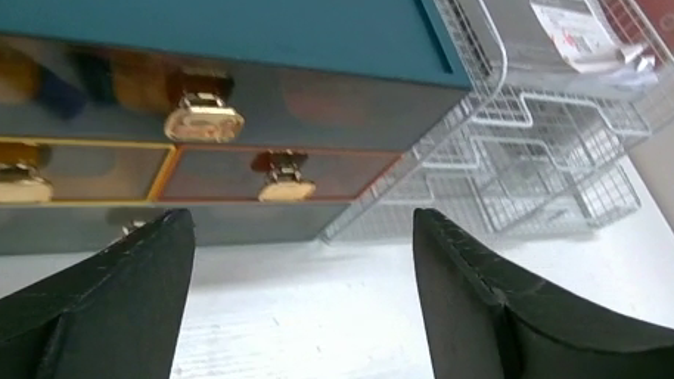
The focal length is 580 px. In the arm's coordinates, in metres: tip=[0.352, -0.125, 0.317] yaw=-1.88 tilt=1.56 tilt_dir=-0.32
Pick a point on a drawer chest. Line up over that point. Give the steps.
Drawer chest: pixel (129, 8)
Going straight down, the gripper lands at: (209, 324)
Offset right in the picture ≈ -0.057 m
Offset up in the picture ≈ 0.138 m
Picture right, in the arm's axes = (cos(yaw), sin(yaw)) = (cos(-1.88), sin(-1.88)) = (-0.304, -0.953)
Picture up, in the arm's axes = (-sin(yaw), cos(yaw)) = (0.953, -0.304)
Move = offset right × picture right + offset up × picture up = -0.057 × (-0.304, -0.953) + 0.138 × (0.953, -0.304) = (0.149, 0.012) m
Target = tip + move = (0.352, -0.125) + (0.149, 0.012) = (0.501, -0.113) m
Length of the move = √(0.149² + 0.012²) = 0.149 m
Lined up before the move (within 0.02 m)? 0.149 ≥ 0.02, so no
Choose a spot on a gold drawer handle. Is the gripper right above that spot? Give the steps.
Gold drawer handle: pixel (14, 164)
Going straight down, the gripper lands at: (209, 324)
Offset right in the picture ≈ -0.090 m
Offset up in the picture ≈ 0.108 m
Picture right, in the arm's axes = (cos(yaw), sin(yaw)) = (cos(-1.88), sin(-1.88)) = (-0.304, -0.953)
Picture up, in the arm's axes = (-sin(yaw), cos(yaw)) = (0.953, -0.304)
Move = offset right × picture right + offset up × picture up = -0.090 × (-0.304, -0.953) + 0.108 × (0.953, -0.304) = (0.130, 0.053) m
Target = tip + move = (0.352, -0.125) + (0.130, 0.053) = (0.482, -0.072) m
Length of the move = √(0.130² + 0.053²) = 0.140 m
Lined up (within 0.02 m)? 0.140 ≥ 0.02, so no
